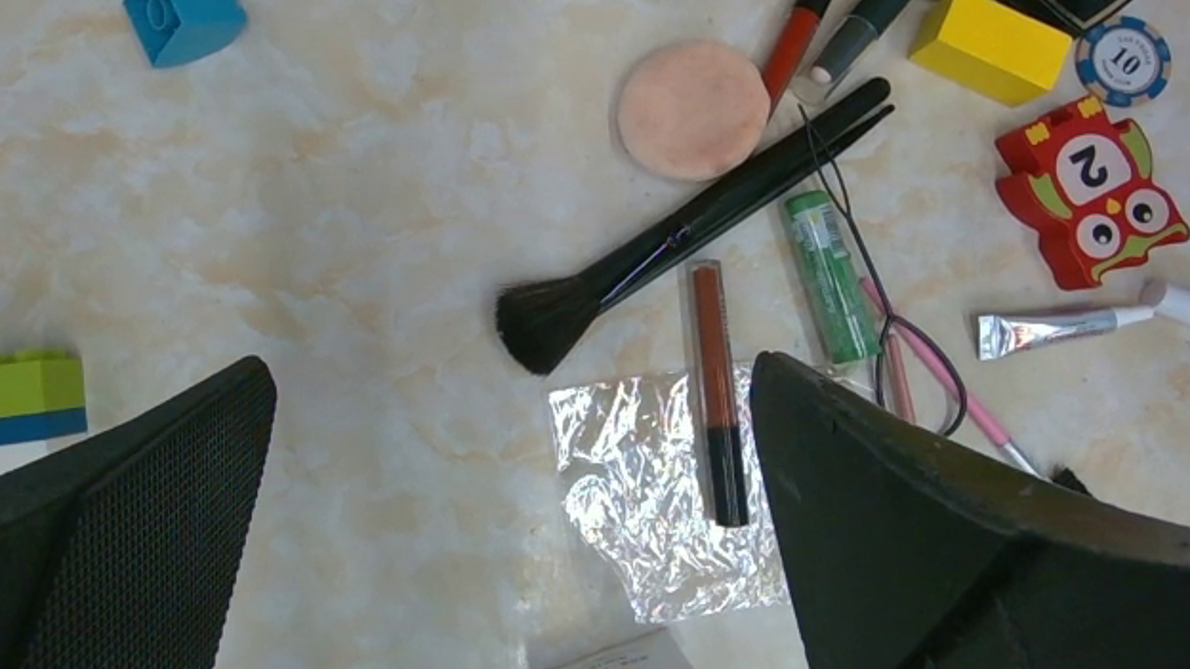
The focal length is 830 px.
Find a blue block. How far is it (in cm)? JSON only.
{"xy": [185, 14], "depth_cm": 31.2}
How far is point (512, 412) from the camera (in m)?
0.329
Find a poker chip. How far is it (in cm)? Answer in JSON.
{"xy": [1124, 52], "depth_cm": 34.7}
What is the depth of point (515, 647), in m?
0.320
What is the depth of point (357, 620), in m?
0.319
